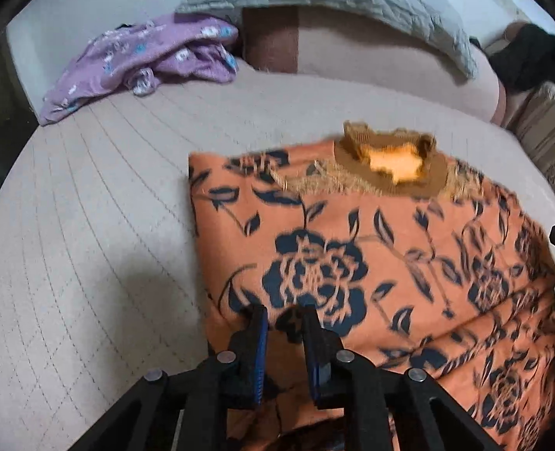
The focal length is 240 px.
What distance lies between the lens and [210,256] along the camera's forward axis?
144mm

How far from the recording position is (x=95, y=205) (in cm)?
19.9

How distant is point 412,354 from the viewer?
0.379 feet

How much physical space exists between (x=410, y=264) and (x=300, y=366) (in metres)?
0.11

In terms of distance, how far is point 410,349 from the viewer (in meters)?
0.12

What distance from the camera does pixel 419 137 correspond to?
0.25 metres

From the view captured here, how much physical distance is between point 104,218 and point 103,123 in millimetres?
218

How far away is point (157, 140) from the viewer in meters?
0.26

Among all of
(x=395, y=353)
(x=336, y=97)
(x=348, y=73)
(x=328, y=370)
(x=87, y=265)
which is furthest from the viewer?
(x=348, y=73)

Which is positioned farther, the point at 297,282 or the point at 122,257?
the point at 122,257

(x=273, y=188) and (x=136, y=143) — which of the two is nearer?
(x=273, y=188)

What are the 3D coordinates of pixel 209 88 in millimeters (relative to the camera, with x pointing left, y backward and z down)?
(112, -337, -230)

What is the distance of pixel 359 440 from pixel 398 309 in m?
0.12

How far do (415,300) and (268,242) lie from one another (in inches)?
4.36

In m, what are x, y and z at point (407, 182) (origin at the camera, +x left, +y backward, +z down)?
(-0.134, -0.218, -0.048)

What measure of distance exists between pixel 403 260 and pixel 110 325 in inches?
9.03

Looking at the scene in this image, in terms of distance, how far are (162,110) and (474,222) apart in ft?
1.38

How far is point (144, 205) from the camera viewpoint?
0.20m

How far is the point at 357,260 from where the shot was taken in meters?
0.15

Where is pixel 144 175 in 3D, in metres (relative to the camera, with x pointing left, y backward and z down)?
(0.141, -0.222, -0.057)

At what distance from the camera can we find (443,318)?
0.441 feet

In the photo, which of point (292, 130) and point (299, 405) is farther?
point (292, 130)

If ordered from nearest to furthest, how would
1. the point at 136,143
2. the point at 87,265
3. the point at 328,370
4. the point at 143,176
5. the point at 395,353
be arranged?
1. the point at 328,370
2. the point at 395,353
3. the point at 87,265
4. the point at 143,176
5. the point at 136,143
